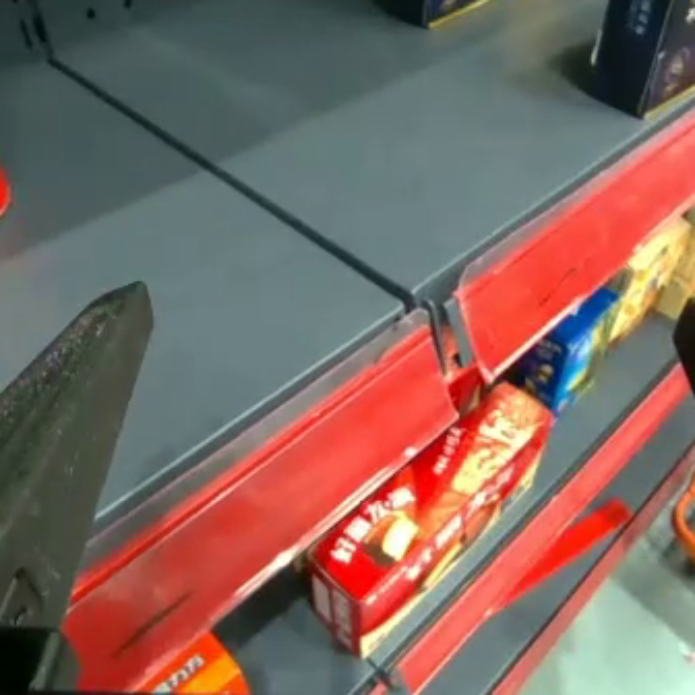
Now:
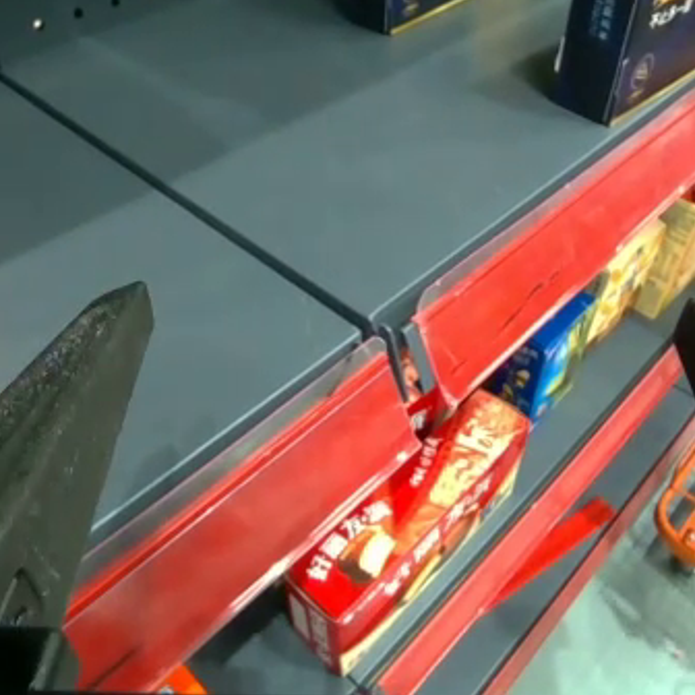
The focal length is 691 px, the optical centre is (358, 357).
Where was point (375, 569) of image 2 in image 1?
[398, 553]
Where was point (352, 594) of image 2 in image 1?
[375, 576]
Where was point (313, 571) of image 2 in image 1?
[337, 553]
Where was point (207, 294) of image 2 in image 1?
[258, 266]
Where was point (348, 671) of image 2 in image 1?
[368, 653]
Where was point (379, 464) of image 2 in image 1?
[419, 431]
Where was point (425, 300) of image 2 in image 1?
[466, 277]
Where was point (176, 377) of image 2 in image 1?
[231, 341]
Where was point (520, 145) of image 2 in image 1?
[556, 135]
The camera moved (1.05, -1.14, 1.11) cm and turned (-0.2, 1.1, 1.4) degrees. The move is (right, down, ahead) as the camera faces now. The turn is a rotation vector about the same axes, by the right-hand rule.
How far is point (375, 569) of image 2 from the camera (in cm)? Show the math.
In image 1: (398, 553)
Lens distortion: small
With the camera's turn undone = (398, 553) rotated by (0.2, -1.1, -1.4) degrees = (389, 549)
Shift in y = 549 - 569 = -20 px
Pixels from centre = 549 - 357 = 192 px
Depth = (focal length * move down - pixels from centre * move ahead) / shift = (691 * (-1.14) - 192 * 1.11) / (-20) = (-787.74 - 213.12) / (-20) = -1000.86 / (-20) = 50.0 cm
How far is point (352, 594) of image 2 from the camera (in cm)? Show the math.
In image 1: (375, 576)
Lens distortion: small
With the camera's turn undone = (375, 576) rotated by (0.2, -1.1, -1.4) degrees = (367, 573)
Shift in y = 573 - 594 = -21 px
Pixels from centre = 573 - 357 = 216 px
Depth = (focal length * move down - pixels from centre * move ahead) / shift = (691 * (-1.14) - 216 * 1.11) / (-21) = (-787.74 - 239.76) / (-21) = -1027.5 / (-21) = 48.9 cm
